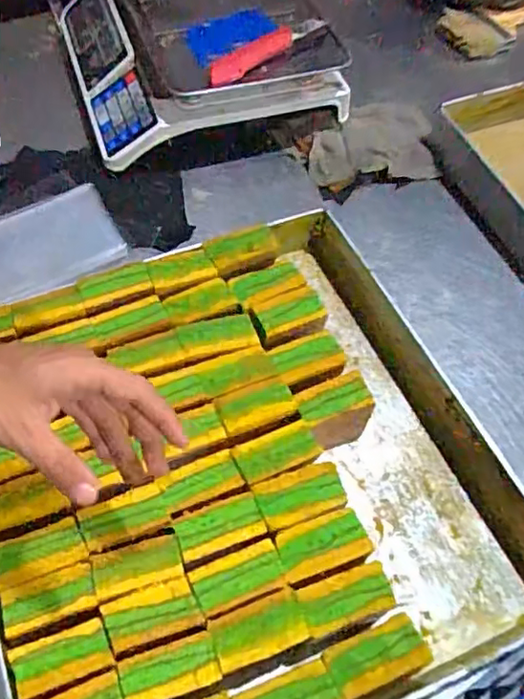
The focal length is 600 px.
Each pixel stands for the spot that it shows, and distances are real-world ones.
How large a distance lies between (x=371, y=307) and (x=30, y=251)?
414mm

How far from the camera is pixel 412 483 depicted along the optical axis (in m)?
0.61

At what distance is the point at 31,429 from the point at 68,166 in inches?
21.29

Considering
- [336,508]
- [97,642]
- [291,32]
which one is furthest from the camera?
[291,32]

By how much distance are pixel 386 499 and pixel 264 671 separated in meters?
0.21

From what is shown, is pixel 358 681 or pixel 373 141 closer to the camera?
pixel 358 681

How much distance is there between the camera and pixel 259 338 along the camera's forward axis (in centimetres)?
59.0

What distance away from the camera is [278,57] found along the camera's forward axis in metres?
0.75

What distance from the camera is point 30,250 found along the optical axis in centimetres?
71.1

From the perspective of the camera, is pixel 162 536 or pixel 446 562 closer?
pixel 162 536

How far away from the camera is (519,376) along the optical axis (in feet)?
2.27

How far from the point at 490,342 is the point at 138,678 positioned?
0.51 metres

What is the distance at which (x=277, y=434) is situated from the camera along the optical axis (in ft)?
1.78

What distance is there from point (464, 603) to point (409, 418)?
0.580 feet

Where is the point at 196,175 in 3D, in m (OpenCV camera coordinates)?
(-0.089, -0.234, 0.787)

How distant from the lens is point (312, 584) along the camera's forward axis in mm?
482

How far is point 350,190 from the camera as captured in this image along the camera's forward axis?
79.6cm

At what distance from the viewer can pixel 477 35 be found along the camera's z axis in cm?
100.2

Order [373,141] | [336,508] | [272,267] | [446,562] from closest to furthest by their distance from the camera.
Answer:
1. [336,508]
2. [446,562]
3. [272,267]
4. [373,141]

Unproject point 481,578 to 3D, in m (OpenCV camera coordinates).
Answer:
(0.193, 0.205, 0.574)

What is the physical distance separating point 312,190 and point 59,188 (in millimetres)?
335

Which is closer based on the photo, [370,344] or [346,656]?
[346,656]

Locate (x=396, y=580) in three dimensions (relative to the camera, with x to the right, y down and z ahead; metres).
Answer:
(0.118, 0.207, 0.564)
